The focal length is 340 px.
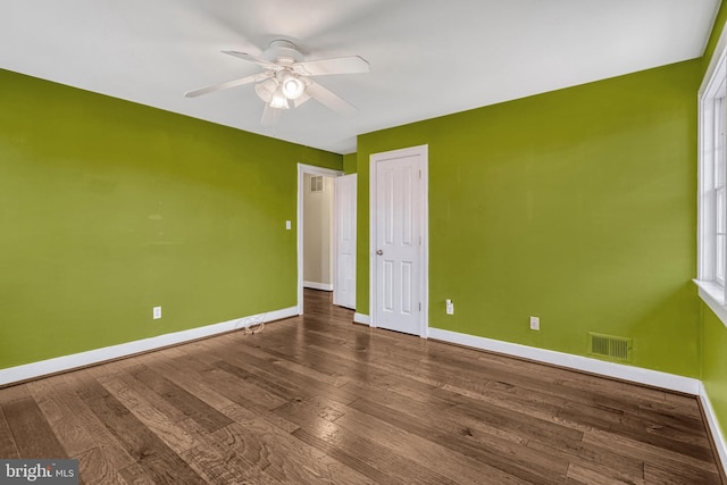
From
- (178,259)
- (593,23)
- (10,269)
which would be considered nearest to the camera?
(593,23)

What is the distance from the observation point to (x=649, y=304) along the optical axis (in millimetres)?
2668

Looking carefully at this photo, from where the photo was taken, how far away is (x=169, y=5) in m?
1.87

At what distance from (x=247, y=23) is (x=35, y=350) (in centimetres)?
303

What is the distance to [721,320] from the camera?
1.75 m

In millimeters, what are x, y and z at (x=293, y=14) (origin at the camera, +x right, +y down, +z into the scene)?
(-390, -1276, 1916)

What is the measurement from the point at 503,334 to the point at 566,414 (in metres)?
1.10

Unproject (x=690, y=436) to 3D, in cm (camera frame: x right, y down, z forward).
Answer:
(193, 115, 202)

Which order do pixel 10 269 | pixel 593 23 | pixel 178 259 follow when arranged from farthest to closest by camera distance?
1. pixel 178 259
2. pixel 10 269
3. pixel 593 23

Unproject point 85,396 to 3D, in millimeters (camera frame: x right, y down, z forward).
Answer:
(-2007, 1116, 2477)

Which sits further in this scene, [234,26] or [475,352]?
[475,352]

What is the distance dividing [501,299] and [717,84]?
2.15 metres

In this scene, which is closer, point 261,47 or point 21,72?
point 261,47

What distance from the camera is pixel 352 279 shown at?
17.7ft

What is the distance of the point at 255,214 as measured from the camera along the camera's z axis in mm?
4383

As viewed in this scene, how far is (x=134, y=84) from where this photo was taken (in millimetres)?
2898

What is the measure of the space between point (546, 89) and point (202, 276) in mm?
3936

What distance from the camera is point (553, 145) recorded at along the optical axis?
305 centimetres

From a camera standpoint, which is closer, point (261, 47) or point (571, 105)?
point (261, 47)

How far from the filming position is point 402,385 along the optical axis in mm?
2697

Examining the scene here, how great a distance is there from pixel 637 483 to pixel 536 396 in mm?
851

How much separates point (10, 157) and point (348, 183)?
3.67 metres

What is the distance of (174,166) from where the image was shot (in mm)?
3627
